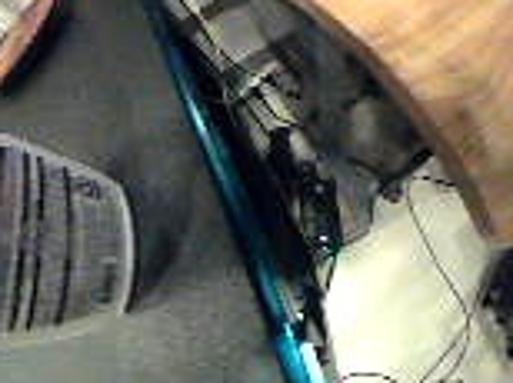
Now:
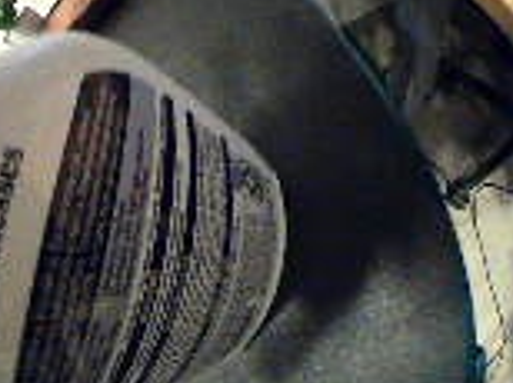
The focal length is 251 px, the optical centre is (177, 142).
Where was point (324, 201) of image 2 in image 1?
[156, 205]
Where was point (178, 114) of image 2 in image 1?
[32, 163]
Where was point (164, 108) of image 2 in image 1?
[23, 161]
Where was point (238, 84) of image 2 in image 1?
[114, 126]
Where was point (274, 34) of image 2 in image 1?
[140, 86]
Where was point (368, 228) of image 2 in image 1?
[182, 222]
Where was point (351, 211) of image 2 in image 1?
[172, 211]
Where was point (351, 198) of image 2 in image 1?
[172, 202]
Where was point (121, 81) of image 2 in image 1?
out of view
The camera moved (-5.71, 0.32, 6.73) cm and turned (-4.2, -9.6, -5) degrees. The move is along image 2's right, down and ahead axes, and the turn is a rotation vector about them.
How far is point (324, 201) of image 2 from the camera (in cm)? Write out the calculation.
Same point in image 1: (156, 205)
Lens distortion: too large to triangulate
Depth by eye ≈ 10.4 cm
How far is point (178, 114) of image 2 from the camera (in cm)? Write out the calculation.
Same point in image 1: (32, 163)
Lens distortion: too large to triangulate
Depth by eye ≈ 6.8 cm
